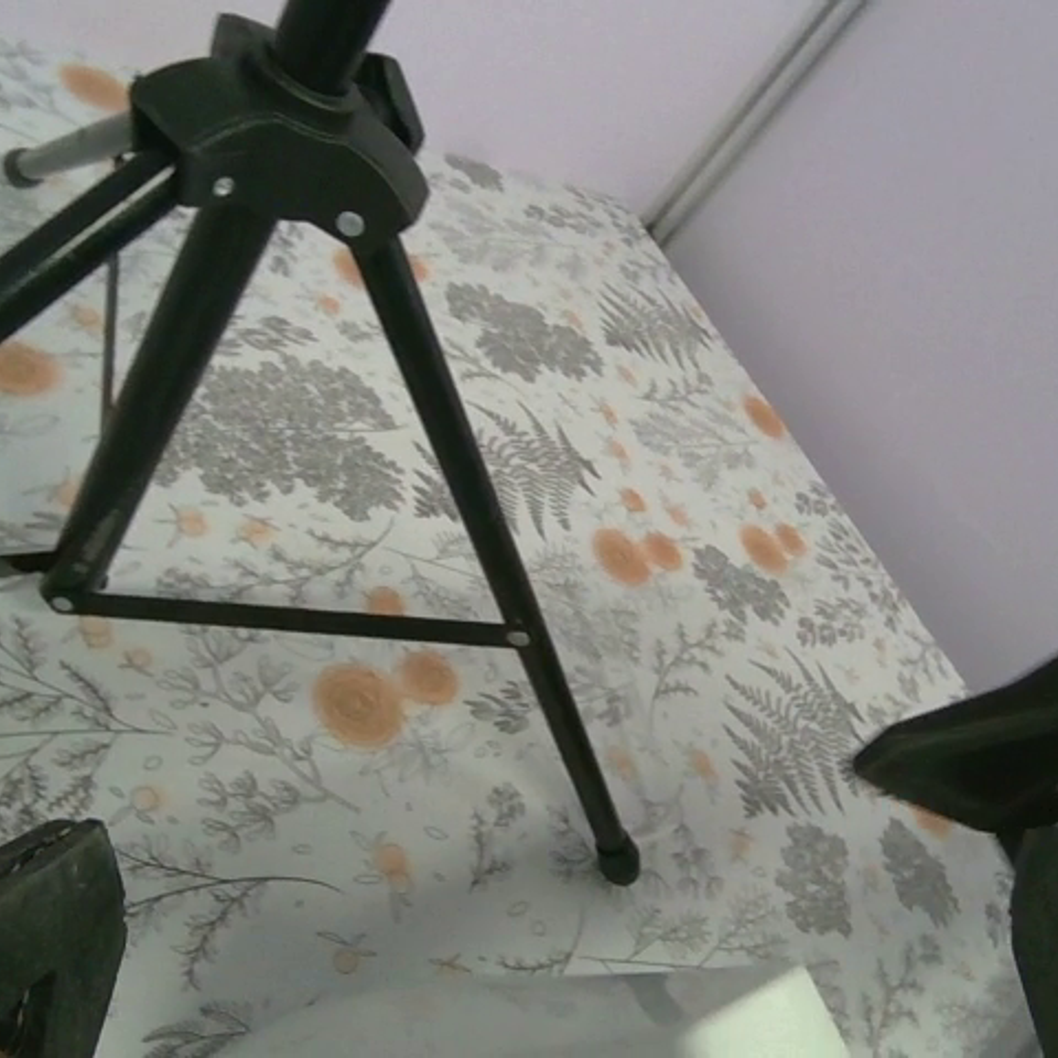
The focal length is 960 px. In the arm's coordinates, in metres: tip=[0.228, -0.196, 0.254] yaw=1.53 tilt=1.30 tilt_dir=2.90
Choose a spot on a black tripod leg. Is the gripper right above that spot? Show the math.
Black tripod leg: pixel (380, 263)
Spot straight below the gripper: below the picture
Error right in the picture: about -0.023 m
Error up in the picture: about 0.169 m
Picture right, in the arm's axes = (cos(yaw), sin(yaw)) = (cos(1.53), sin(1.53)) = (0.041, 0.999)
Picture up, in the arm's axes = (-sin(yaw), cos(yaw)) = (-0.999, 0.041)
Move = error right * picture right + error up * picture up = -0.023 * (0.041, 0.999) + 0.169 * (-0.999, 0.041) = (-0.170, -0.016) m
Target = tip + move = (0.228, -0.196) + (-0.170, -0.016) = (0.058, -0.212) m
Distance to move = sqrt((-0.170)^2 + (-0.016)^2) = 0.171 m
Lined up (within 0.02 m)? 0.171 >= 0.02, so no
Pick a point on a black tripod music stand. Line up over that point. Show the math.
Black tripod music stand: pixel (263, 133)
Spot straight below the gripper: below the picture
Error right in the picture: about -0.059 m
Error up in the picture: about 0.156 m
Picture right, in the arm's axes = (cos(yaw), sin(yaw)) = (cos(1.53), sin(1.53)) = (0.041, 0.999)
Picture up, in the arm's axes = (-sin(yaw), cos(yaw)) = (-0.999, 0.041)
Move = error right * picture right + error up * picture up = -0.059 * (0.041, 0.999) + 0.156 * (-0.999, 0.041) = (-0.158, -0.053) m
Target = tip + move = (0.228, -0.196) + (-0.158, -0.053) = (0.070, -0.249) m
Distance to move = sqrt((-0.158)^2 + (-0.053)^2) = 0.167 m
Lined up to begin with (within 0.02 m)? 0.167 >= 0.02, so no
